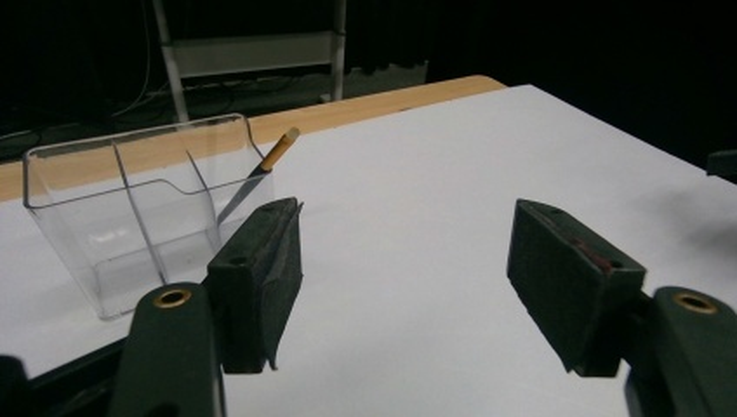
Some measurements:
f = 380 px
**Question:** Which of the organizer seen at (138,216) or the spot at (631,240) is the shorter distance from the camera?
**Answer:** organizer seen at (138,216)

**Question:** Which of the spot at (390,252) or the pencil seen at (268,160) is the shorter distance from the camera?
**Answer:** pencil seen at (268,160)

**Question:** Which of the spot at (169,65) or the spot at (336,214) is the shorter distance from the camera?
**Answer:** spot at (336,214)

**Question:** Which of the spot at (424,51) or the spot at (607,344) is the shorter distance from the camera?
**Answer:** spot at (607,344)

